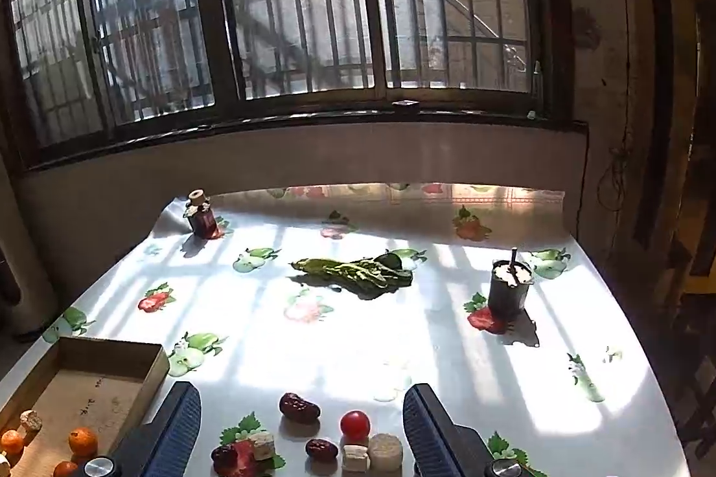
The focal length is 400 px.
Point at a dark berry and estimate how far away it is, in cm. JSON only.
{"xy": [297, 408], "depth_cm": 40.0}
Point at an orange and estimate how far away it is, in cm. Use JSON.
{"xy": [80, 441], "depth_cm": 37.1}
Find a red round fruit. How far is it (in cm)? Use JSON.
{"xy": [354, 423], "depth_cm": 37.4}
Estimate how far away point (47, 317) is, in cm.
194.3
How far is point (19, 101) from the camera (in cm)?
163.7
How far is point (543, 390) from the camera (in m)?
0.384
